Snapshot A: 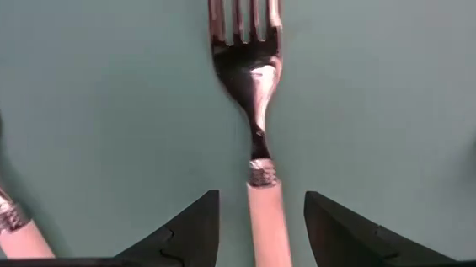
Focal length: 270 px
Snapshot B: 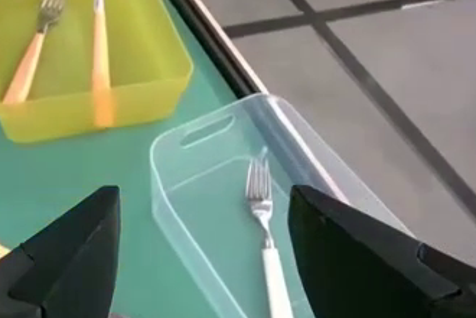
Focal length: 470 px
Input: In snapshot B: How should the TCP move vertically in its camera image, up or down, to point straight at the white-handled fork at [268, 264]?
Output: Down.
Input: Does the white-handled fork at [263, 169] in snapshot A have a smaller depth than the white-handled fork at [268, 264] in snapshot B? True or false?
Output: True.
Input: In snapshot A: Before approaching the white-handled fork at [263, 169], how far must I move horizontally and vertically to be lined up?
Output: Left: 0.000 meters, up: 0.013 meters.
